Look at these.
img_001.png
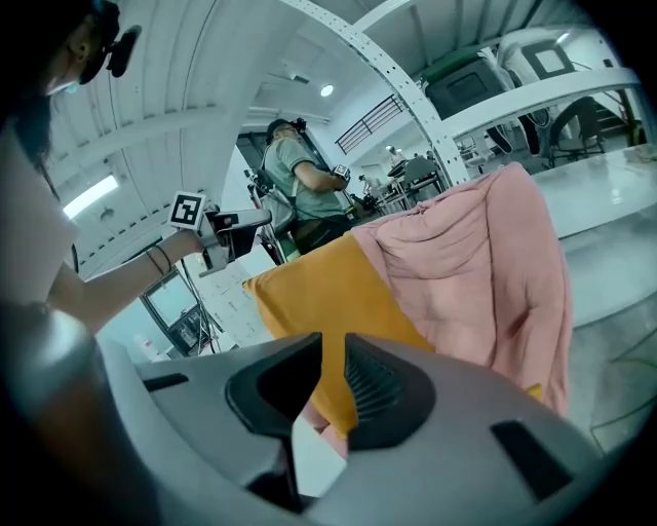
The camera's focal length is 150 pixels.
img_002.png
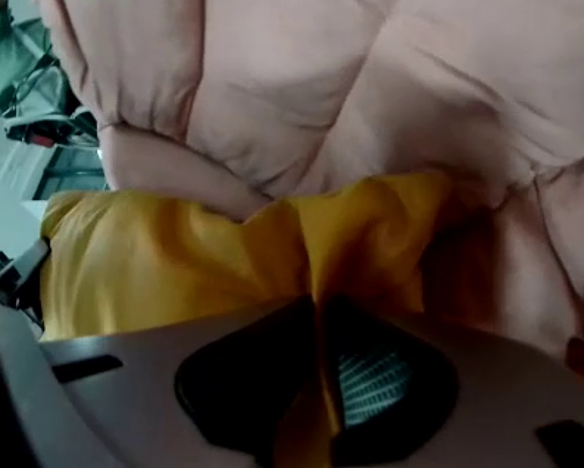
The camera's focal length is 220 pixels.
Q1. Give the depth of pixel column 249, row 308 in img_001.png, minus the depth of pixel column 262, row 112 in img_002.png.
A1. 2.1 m

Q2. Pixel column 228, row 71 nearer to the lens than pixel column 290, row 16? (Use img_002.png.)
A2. no

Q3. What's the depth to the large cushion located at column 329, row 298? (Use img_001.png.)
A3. roughly 0.4 m

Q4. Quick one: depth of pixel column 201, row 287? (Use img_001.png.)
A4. roughly 1.9 m

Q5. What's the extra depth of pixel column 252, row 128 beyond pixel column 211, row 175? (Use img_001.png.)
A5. roughly 1.2 m

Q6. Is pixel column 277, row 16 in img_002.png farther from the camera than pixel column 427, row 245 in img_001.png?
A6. no

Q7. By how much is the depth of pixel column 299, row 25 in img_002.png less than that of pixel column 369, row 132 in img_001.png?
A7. 4.3 m

